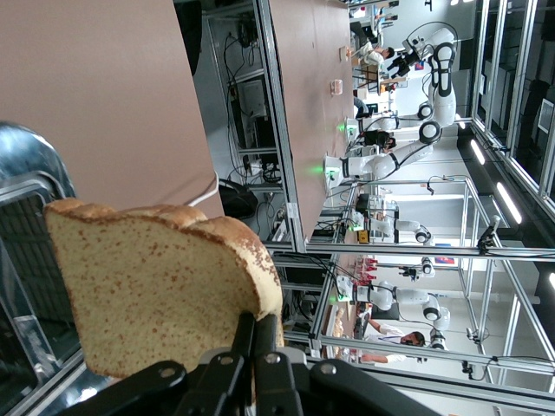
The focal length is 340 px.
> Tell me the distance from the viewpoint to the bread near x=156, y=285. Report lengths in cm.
16.4
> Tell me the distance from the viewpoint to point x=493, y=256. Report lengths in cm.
137.5
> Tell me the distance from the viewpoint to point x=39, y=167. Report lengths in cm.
24.9
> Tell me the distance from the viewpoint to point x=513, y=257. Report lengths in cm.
133.6
